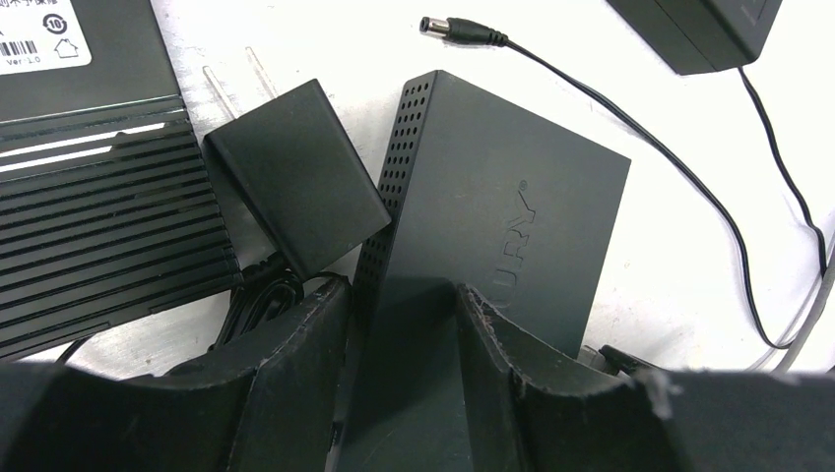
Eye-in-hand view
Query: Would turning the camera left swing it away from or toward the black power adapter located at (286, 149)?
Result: toward
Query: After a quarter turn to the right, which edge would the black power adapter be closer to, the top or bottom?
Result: top
